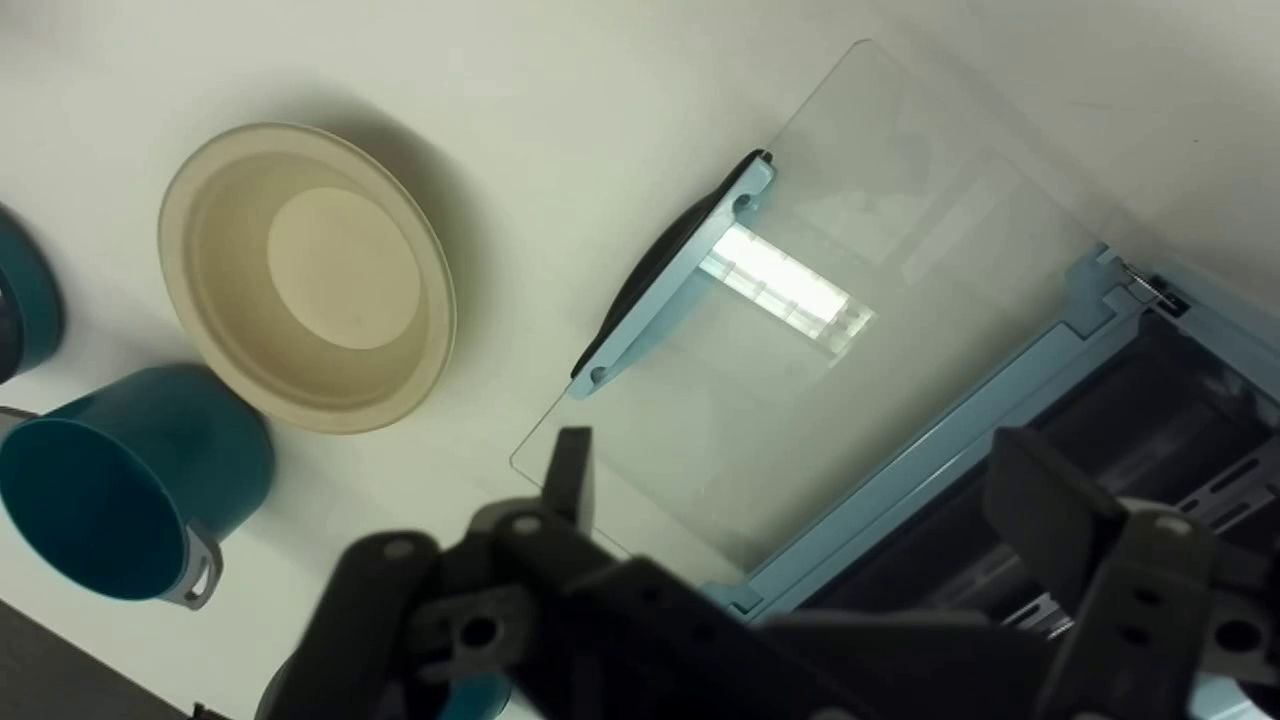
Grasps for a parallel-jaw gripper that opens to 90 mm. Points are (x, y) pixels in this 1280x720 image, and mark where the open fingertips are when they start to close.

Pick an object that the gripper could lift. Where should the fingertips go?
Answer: [[639, 246], [700, 292]]

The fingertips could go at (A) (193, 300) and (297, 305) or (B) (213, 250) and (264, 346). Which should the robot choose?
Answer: A

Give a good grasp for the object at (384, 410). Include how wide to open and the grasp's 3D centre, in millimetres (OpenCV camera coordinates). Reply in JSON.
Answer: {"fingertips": [[372, 339], [420, 420]], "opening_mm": 52, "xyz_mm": [-135, 11, 404]}

